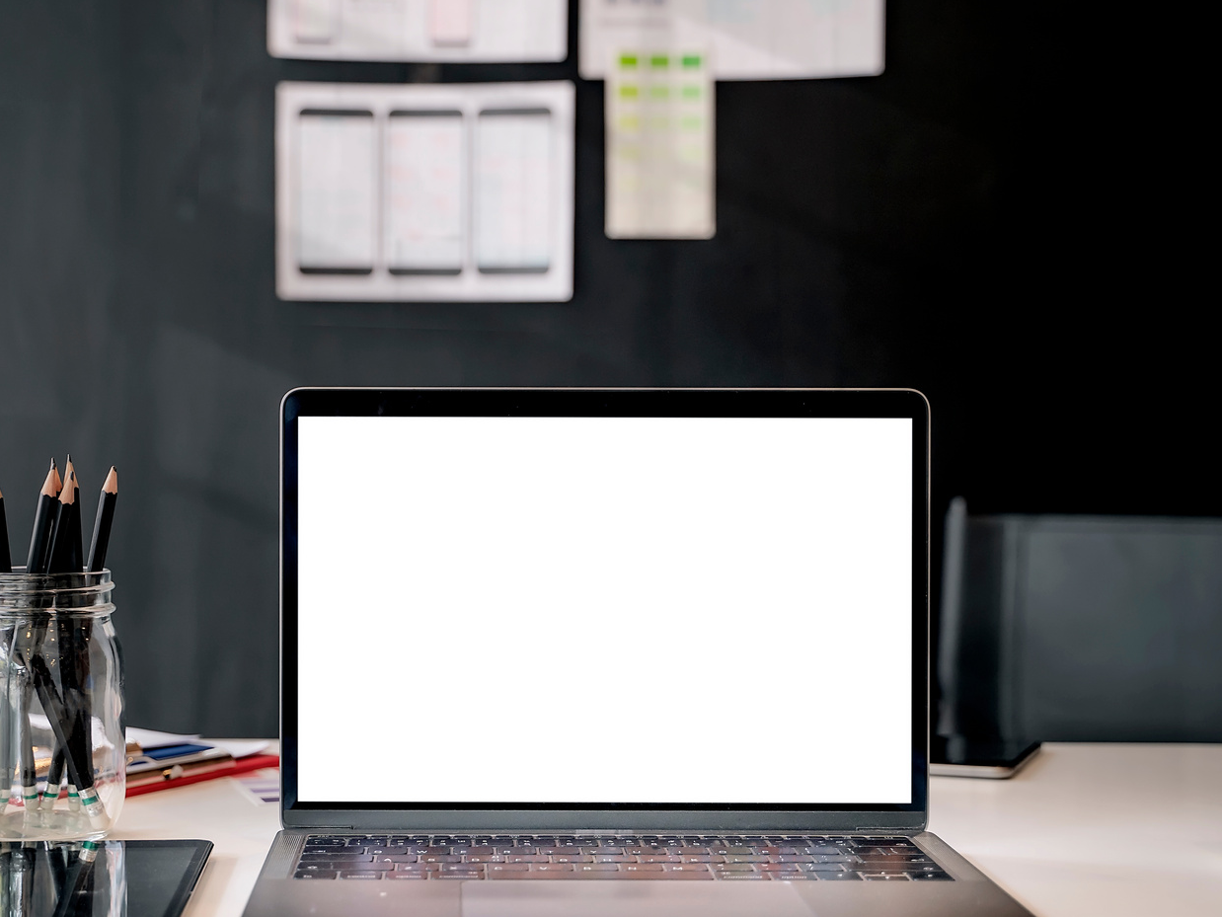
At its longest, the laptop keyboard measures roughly 28.2 centimeters.
